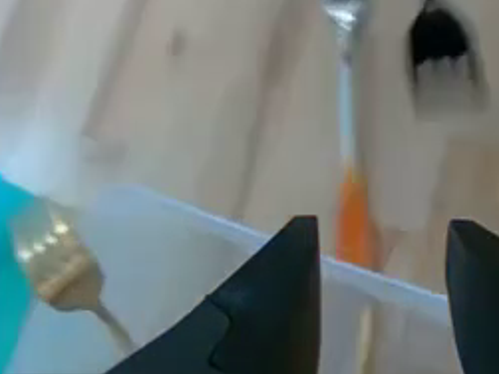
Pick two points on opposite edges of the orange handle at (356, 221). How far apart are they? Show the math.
Real size ≈ 4.6 cm
Endpoints: (356, 172), (356, 265)
Apparent size = 265 - 172 = 93 px
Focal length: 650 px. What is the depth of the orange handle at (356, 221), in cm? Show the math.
Distance = focal length · real size / apparent size = 650 · 4.6 / 93 = 32.2 cm
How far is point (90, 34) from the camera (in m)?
0.42
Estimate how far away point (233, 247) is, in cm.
33.3
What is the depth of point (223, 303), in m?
0.07
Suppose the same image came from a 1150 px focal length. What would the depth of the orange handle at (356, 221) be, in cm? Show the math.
Distance = focal length · real size / apparent size = 1150 · 4.6 / 93 = 56.9 cm
